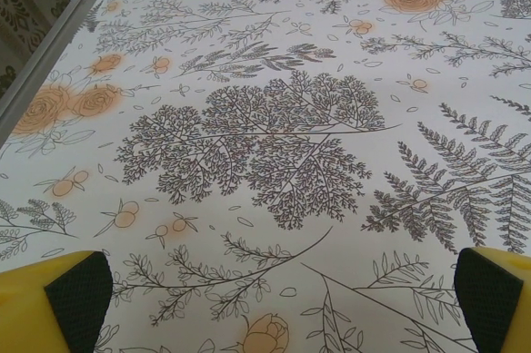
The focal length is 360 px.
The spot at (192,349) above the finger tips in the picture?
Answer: no
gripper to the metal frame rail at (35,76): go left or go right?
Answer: left
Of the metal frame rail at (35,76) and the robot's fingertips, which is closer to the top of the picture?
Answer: the metal frame rail at (35,76)
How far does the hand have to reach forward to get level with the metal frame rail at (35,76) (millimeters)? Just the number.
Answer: 206
